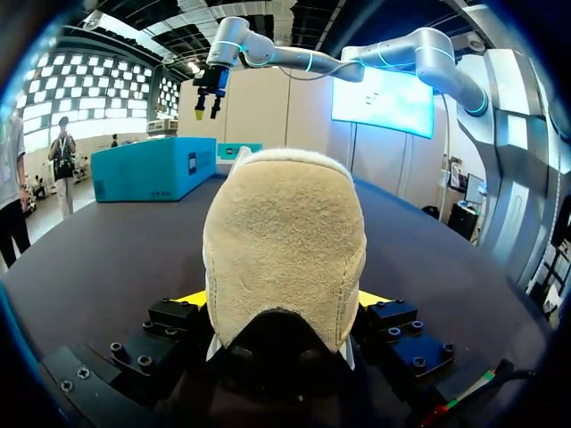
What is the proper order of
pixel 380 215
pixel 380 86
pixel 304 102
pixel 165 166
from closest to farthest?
1. pixel 165 166
2. pixel 380 215
3. pixel 380 86
4. pixel 304 102

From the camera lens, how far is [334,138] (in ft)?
6.637

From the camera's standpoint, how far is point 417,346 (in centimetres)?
4.6

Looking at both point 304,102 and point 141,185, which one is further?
point 304,102

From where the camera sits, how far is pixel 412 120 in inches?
51.22

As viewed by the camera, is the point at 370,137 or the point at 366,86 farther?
the point at 370,137

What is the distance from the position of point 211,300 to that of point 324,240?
4.8cm

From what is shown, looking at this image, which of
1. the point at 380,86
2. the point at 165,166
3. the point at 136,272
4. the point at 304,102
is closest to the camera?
the point at 136,272

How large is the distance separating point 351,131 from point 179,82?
6460 millimetres

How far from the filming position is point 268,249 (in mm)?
61

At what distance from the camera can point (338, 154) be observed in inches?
82.34

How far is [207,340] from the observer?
0.079 m

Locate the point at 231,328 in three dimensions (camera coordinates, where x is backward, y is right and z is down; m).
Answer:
(-0.062, -0.020, 0.042)

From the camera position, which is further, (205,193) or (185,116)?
(185,116)

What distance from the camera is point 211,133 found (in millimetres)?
2194

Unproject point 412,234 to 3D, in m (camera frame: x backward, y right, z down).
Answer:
(-0.294, 0.242, 0.029)

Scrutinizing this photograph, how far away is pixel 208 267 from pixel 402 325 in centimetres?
9.0

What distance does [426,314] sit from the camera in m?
0.125

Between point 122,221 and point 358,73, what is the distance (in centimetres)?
88.2

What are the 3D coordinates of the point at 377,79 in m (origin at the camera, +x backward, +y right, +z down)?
(-1.290, 0.913, -1.346)

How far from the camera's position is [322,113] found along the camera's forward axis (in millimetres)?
1917

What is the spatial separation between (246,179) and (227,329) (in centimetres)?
5.7

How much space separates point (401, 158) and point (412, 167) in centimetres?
23.1
